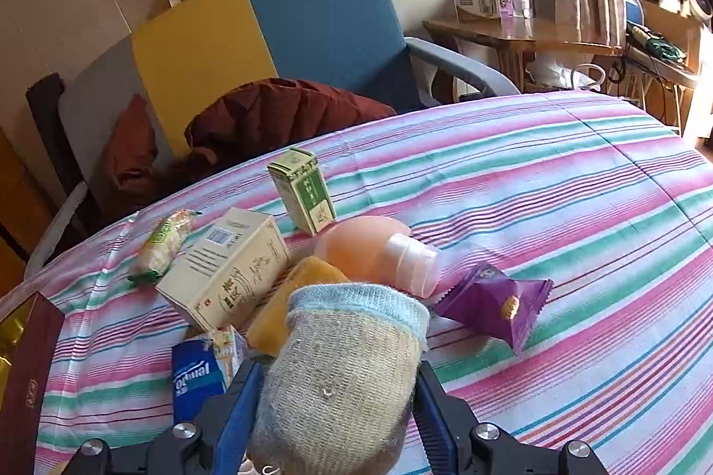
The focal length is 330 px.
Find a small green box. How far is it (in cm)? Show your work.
Location: (307, 191)
Opposite edges: (282, 200), (324, 181)
Apparent span = sqrt((324 - 282)^2 + (200 - 181)^2) = 46 px
Real span ≈ 3.9 cm
Depth = focal length * real span / apparent span = 330 * 3.9 / 46 = 28.0 cm
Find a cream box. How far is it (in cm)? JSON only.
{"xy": [229, 276], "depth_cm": 22.4}
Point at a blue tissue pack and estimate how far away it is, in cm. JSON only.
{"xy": [201, 372], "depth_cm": 19.3}
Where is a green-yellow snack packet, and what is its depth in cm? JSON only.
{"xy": [160, 244], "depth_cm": 31.2}
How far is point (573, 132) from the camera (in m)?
0.302
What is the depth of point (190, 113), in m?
0.795
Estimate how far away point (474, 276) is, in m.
0.188
